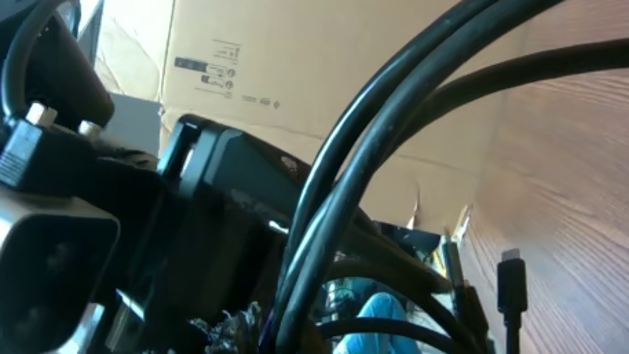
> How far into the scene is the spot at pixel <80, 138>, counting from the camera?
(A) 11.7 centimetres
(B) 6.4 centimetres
A
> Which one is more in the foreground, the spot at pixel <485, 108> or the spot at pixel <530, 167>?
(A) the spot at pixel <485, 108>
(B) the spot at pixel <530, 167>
B
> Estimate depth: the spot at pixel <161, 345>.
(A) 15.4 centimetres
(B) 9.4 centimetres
A
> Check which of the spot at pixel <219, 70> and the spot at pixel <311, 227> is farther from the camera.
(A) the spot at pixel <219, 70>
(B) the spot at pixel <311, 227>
A
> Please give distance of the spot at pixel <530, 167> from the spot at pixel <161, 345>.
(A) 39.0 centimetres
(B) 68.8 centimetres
B
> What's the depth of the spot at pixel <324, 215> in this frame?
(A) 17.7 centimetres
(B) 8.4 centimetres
B
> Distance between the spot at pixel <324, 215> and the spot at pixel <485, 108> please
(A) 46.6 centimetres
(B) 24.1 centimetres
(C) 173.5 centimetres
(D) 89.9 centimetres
D
